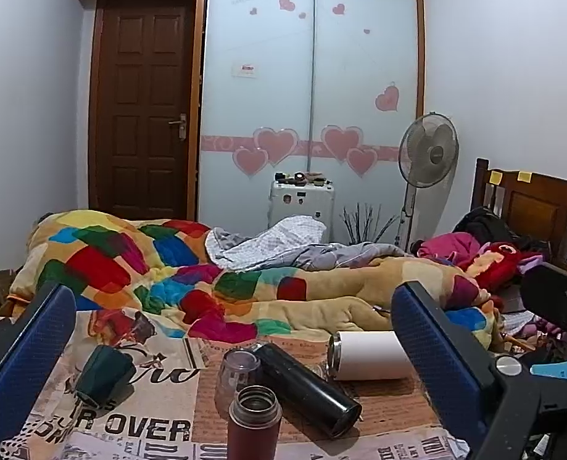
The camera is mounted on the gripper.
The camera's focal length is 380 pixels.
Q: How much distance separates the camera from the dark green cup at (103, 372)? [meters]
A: Roughly 0.48m.
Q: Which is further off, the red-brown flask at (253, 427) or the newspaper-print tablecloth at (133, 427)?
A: The newspaper-print tablecloth.
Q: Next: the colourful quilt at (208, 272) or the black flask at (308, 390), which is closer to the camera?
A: The black flask.
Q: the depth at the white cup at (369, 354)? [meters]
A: Roughly 0.57m.
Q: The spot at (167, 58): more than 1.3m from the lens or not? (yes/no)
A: Yes.
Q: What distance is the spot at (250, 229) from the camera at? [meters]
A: Roughly 2.49m.
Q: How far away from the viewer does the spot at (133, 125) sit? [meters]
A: Roughly 2.75m.
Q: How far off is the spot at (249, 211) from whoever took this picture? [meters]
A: Roughly 2.46m.
